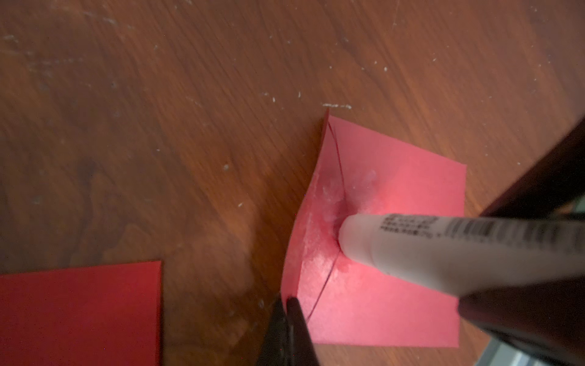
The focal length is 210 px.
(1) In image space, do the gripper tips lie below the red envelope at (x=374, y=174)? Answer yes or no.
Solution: yes
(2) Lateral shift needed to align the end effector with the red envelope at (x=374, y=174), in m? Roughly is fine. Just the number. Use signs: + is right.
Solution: 0.05
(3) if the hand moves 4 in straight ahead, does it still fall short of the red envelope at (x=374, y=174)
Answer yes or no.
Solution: no
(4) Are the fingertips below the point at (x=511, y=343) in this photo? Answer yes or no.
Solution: no
